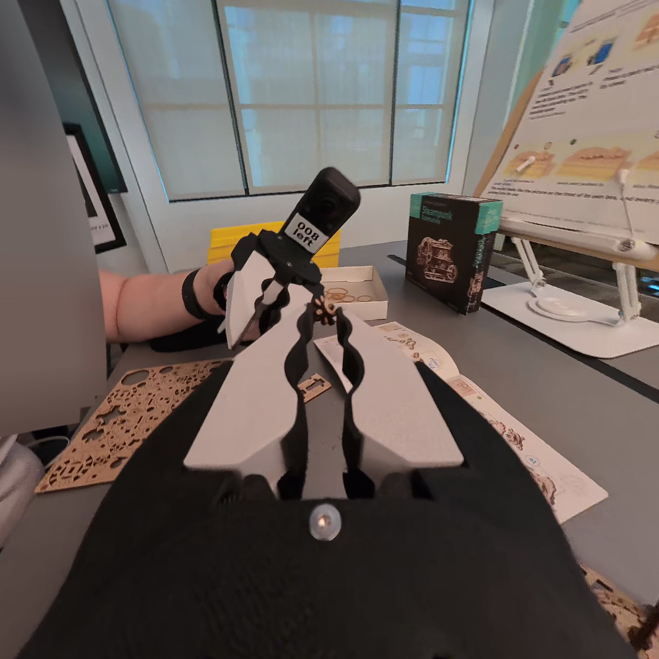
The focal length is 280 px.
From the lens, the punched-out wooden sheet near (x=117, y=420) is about 29.4 cm away.
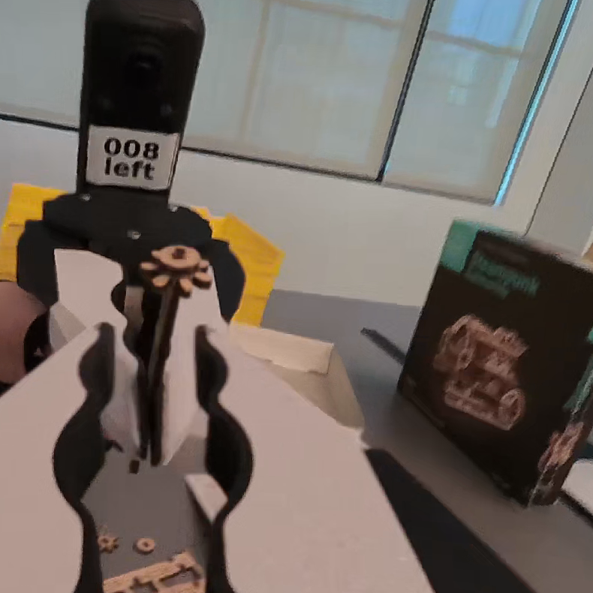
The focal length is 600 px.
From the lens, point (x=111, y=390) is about 12.5 cm away.
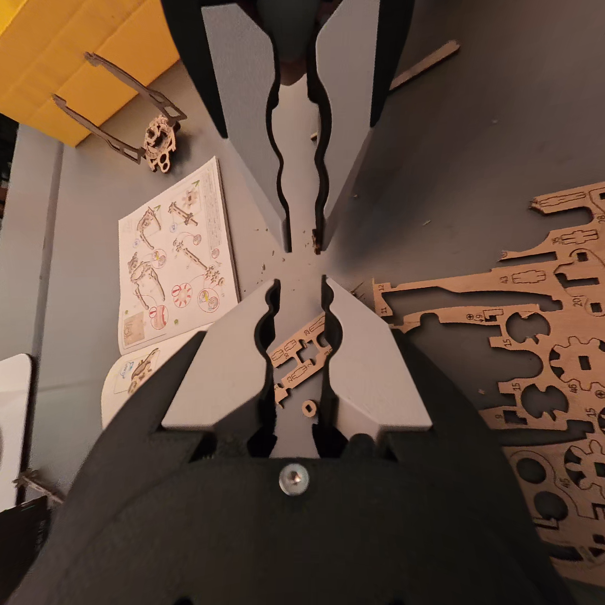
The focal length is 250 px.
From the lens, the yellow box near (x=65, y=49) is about 26.3 cm away.
